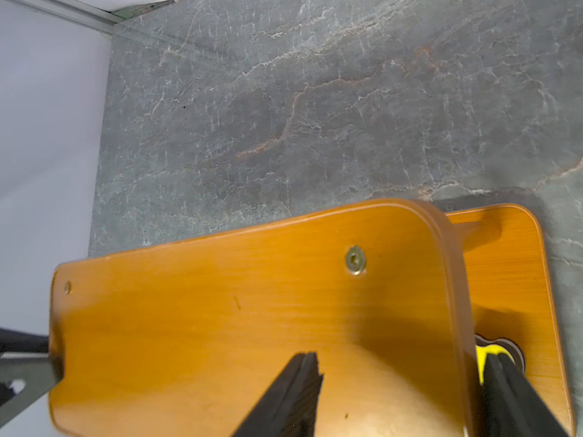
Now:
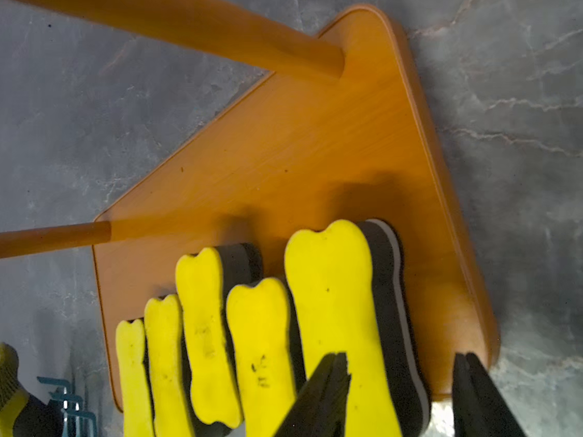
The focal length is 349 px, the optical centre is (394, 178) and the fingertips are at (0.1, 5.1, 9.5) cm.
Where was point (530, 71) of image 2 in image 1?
[580, 227]
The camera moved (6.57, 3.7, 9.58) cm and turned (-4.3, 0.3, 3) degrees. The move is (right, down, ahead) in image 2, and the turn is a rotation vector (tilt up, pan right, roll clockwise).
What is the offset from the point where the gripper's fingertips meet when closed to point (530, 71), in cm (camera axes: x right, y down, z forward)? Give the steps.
Same point in image 1: (580, 227)
Lens distortion: small, but non-square pixels can throw off triangulation
Depth ≈ 11.1 cm
Right of the camera ≈ 4.3 cm
Down from the camera ≈ -3.2 cm
From the fingertips = (right, down, depth) − fingertips = (4.3, -3.2, 11.1) − (0.1, 5.1, 9.5) = (4.2, -8.3, 1.6) cm
Would the fingertips close on that exact spot? no
